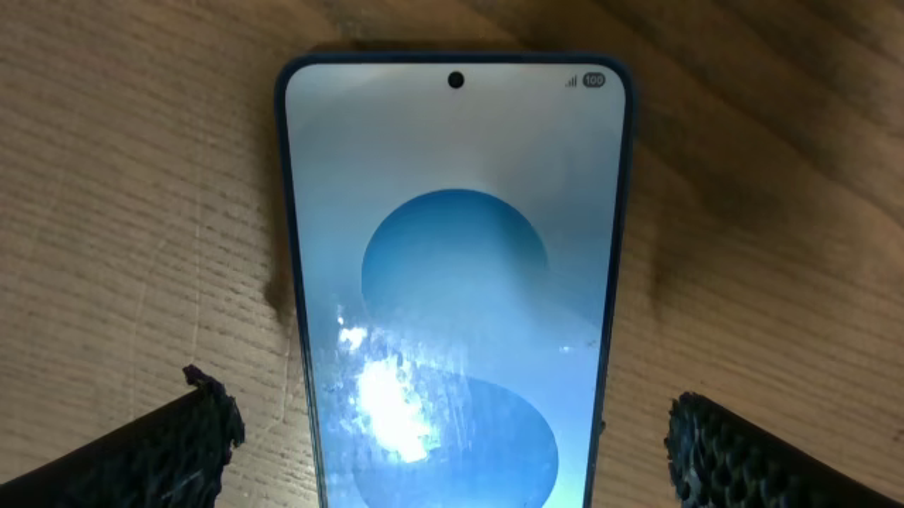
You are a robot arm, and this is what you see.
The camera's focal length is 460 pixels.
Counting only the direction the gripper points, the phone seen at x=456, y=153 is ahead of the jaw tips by 2.8 cm.
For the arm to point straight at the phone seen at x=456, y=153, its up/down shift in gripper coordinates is 4.8 cm up.
